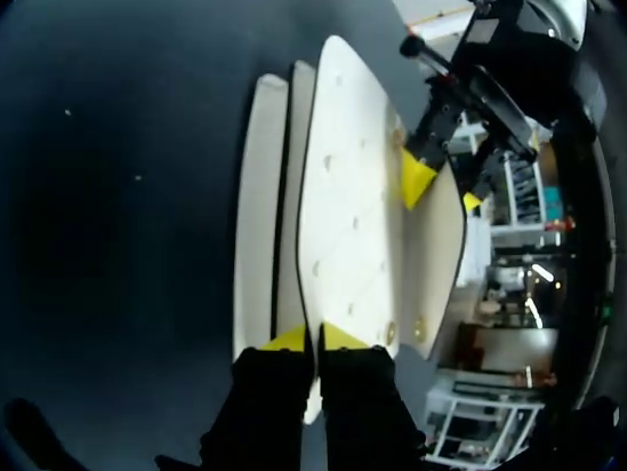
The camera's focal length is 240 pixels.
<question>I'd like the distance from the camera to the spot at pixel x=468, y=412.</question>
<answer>about 1.952 metres</answer>
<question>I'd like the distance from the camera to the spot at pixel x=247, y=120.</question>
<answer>about 0.133 metres</answer>
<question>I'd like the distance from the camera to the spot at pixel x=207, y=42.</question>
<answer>about 0.108 metres</answer>
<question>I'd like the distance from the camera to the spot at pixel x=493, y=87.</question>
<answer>about 0.101 metres</answer>
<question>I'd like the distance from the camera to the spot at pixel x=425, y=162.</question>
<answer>about 0.142 metres</answer>
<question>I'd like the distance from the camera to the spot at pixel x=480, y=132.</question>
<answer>about 2.106 metres</answer>
